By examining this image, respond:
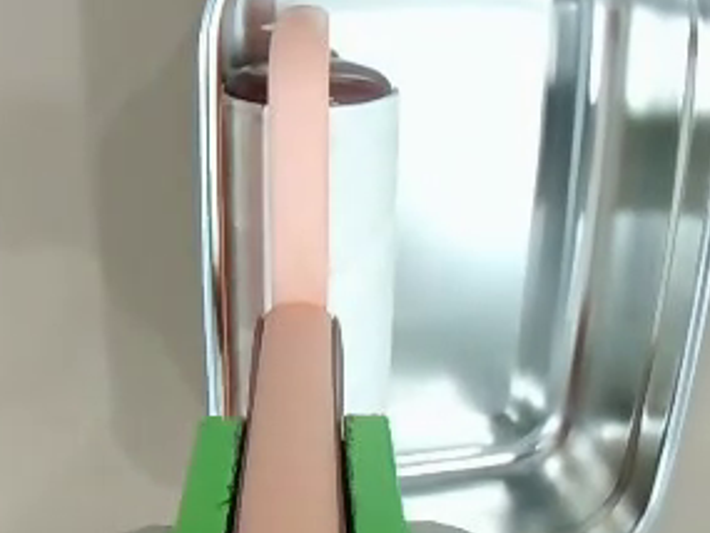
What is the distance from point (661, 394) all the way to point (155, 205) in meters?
0.149

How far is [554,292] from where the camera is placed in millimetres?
277

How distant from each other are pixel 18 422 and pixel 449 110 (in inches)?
6.14

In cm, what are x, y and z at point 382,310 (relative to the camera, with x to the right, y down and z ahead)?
(0.7, 1.0, 21.6)

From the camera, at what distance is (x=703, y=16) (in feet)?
0.662

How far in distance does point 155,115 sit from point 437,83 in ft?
0.252

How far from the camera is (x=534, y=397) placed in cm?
28.8

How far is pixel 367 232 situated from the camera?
205 mm

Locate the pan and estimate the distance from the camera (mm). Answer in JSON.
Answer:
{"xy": [656, 245], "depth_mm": 241}

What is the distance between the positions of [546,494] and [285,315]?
0.144m

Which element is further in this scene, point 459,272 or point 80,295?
point 459,272

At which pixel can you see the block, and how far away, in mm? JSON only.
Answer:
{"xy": [362, 220], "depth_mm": 203}

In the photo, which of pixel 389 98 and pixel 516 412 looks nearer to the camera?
pixel 389 98

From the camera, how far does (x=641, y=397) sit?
252 mm

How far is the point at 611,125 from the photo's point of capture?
251 mm

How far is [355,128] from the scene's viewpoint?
0.638 feet

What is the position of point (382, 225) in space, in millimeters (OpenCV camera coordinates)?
(6, -9, 207)

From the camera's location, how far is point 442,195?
257mm

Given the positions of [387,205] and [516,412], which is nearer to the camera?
[387,205]
